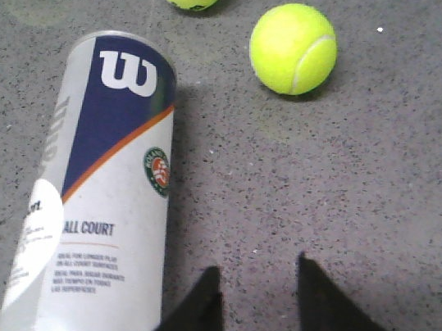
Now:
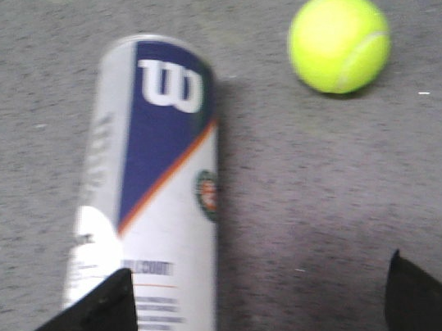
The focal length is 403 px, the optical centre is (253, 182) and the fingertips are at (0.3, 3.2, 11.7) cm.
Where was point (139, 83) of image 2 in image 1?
[97, 69]
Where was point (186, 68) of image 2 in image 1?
[145, 59]
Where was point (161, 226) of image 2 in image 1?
[106, 192]
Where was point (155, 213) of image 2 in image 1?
[100, 180]
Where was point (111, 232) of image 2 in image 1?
[56, 197]
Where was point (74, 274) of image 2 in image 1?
[23, 239]
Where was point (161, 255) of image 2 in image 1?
[105, 217]
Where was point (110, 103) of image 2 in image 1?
[69, 89]
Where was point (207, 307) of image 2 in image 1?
[151, 271]
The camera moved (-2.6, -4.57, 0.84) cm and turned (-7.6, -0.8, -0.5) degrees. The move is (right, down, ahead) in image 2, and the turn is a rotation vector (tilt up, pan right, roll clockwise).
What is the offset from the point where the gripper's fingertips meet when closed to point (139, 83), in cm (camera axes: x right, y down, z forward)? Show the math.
Match in image 1: (97, 69)
Lens distortion: small
With the camera's turn undone = (97, 69) rotated by (7.6, 0.8, 0.5) degrees = (97, 8)
Shift in y = 8 − 83 = -75 px
Pixels from centre = 8 − 182 = -174 px
Depth = (focal length × move down − pixels from centre × move ahead) / shift = (403 × (-4.57) − (-174) × 0.84) / (-75) = (-1841.71 − (-146.16)) / (-75) = -1695.55 / (-75) = 22.6 cm
Right of the camera = (x − centre x) × depth / focal length = (139 − 253) × 22.6 / 403 = -6.4 cm
Down from the camera = (y − centre y) × depth / focal length = (83 − 182) × 22.6 / 403 = -5.6 cm
From the fingertips = (right, down, depth) − fingertips = (-6.4, -5.6, 22.6) − (0.3, 3.2, 11.7) = (-6.7, -8.8, 10.9) cm
If I closed now, would that point be between the fingertips? no
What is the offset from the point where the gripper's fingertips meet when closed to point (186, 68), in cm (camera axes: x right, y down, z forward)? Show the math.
Match in image 1: (145, 59)
Lens distortion: small
With the camera's turn undone = (145, 59) rotated by (7.6, 0.8, 0.5) degrees = (147, -3)
Shift in y = -3 − 68 = -71 px
Pixels from centre = -3 − 182 = -185 px
Depth = (focal length × move down − pixels from centre × move ahead) / shift = (403 × (-4.57) − (-185) × 0.84) / (-71) = (-1841.71 − (-155.4)) / (-71) = -1686.31 / (-71) = 23.8 cm
Right of the camera = (x − centre x) × depth / focal length = (186 − 253) × 23.8 / 403 = -4.0 cm
Down from the camera = (y − centre y) × depth / focal length = (68 − 182) × 23.8 / 403 = -6.7 cm
From the fingertips = (right, down, depth) − fingertips = (-4.0, -6.7, 23.8) − (0.3, 3.2, 11.7) = (-4.3, -9.9, 12.1) cm
If I closed now, would that point be between the fingertips? no
